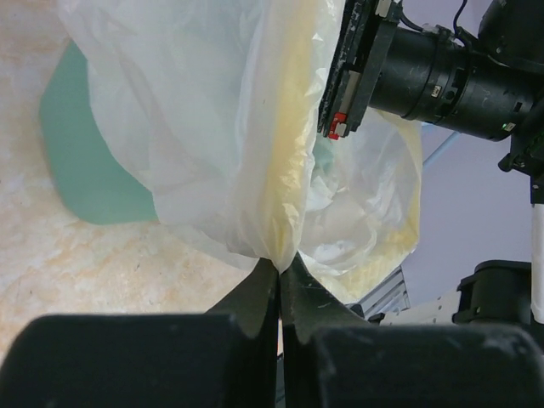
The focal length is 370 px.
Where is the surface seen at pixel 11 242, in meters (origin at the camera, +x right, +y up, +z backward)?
(-0.280, -0.042, -0.398)

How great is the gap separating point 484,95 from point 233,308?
23.2cm

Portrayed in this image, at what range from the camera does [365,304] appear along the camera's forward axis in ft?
2.71

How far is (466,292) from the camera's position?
44.6 centimetres

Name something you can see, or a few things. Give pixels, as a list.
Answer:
- trash bag [204, 128]

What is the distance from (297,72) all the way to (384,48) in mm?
135

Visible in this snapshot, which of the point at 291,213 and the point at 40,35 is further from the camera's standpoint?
the point at 40,35

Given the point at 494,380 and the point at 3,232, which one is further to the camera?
the point at 3,232

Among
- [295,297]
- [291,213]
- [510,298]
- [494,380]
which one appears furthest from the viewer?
[510,298]

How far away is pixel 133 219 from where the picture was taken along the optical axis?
0.49 meters

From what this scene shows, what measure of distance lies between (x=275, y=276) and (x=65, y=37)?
0.50 meters

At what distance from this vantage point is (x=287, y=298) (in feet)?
0.30

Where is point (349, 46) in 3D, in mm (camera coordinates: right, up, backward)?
(47, 96, -222)

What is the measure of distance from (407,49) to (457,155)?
65.0cm

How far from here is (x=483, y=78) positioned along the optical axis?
0.759 ft

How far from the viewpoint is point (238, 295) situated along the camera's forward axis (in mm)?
92

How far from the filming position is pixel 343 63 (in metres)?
0.23

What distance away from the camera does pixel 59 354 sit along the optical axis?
0.105ft
